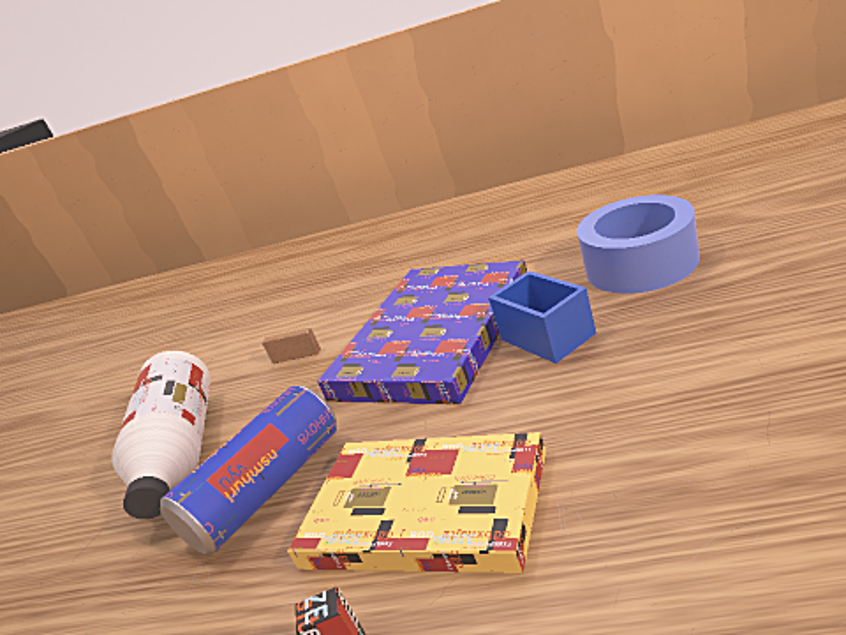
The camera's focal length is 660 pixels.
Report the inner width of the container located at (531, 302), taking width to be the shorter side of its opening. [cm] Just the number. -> 4.1
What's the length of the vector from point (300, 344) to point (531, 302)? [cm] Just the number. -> 24.2
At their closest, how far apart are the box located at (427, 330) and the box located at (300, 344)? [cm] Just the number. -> 5.7
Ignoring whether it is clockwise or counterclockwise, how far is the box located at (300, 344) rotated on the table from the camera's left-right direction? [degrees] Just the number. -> 8
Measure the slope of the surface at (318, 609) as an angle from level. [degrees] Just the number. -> 0
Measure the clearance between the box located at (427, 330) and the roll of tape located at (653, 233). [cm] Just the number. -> 5.9
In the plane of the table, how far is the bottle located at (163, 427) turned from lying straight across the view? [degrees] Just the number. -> 78
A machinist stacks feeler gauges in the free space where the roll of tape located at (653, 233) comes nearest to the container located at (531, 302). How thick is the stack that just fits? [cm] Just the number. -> 5.7
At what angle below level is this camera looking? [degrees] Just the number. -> 28
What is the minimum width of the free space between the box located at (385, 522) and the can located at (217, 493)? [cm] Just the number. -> 2.6
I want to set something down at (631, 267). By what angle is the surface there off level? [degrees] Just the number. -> 90
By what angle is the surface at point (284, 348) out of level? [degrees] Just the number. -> 89
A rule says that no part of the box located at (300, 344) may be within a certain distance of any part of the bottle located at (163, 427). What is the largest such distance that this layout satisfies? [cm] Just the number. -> 5.7
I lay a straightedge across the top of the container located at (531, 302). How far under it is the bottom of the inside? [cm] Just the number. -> 4.2
